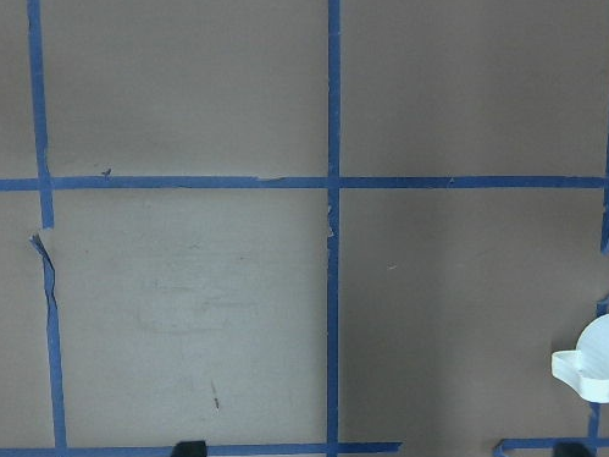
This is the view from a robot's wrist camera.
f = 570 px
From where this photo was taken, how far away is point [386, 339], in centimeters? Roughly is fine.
About 50 centimeters from the camera.

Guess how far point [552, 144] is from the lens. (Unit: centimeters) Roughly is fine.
48 centimeters from the camera.

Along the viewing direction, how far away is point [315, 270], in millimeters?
492 millimeters or so.

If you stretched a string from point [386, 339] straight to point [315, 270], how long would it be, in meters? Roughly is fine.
That's roughly 0.09 meters.

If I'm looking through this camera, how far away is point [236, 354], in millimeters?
About 499 millimeters.

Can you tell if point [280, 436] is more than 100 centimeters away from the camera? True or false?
False

